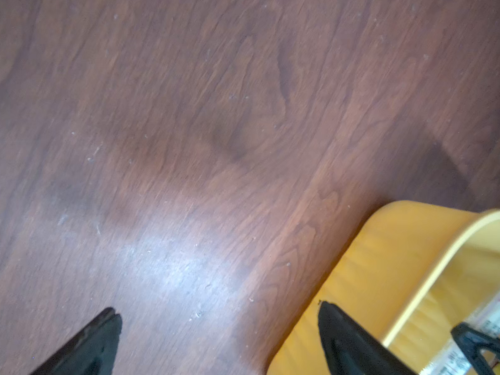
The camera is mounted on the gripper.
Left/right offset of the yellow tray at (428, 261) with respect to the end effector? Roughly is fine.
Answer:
128 millimetres to the right.
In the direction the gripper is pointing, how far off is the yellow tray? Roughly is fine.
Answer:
35 millimetres.
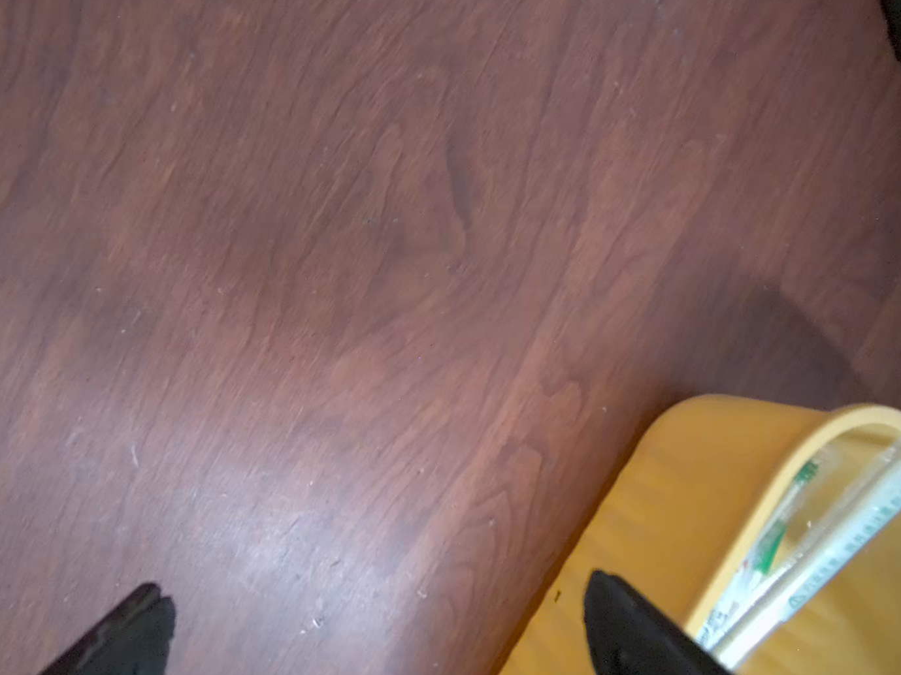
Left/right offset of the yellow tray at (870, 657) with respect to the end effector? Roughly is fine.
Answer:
228 millimetres to the right.
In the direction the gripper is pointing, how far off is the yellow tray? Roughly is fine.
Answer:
58 millimetres.
